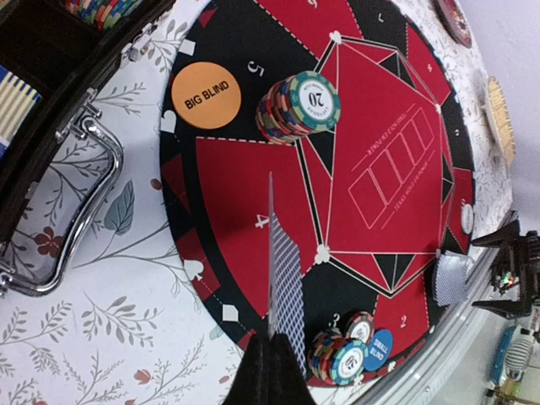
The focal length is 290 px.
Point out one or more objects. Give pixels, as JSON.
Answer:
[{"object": "blue-backed playing card", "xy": [285, 287]}]

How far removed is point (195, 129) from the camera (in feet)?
0.59

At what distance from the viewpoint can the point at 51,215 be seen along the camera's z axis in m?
0.14

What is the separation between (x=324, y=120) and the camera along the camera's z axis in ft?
0.56

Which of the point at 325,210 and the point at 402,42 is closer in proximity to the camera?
the point at 325,210

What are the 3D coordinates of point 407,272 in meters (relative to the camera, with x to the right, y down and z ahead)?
(0.155, 0.081, 0.288)

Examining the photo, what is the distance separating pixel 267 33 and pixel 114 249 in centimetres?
19.8

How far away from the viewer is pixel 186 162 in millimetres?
176

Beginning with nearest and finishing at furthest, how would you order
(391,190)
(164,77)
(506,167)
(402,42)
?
(164,77) < (391,190) < (402,42) < (506,167)

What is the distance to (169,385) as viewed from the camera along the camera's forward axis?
6.37 inches

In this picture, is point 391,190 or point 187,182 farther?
point 391,190

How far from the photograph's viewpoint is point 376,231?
0.26 m

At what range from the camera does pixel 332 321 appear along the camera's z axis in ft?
0.76

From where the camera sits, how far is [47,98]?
11.2 centimetres

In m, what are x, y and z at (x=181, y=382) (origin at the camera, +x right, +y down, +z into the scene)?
(-0.060, 0.128, 0.166)

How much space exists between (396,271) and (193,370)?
0.22 m

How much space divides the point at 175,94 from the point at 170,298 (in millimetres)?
130

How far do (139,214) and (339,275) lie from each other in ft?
0.55
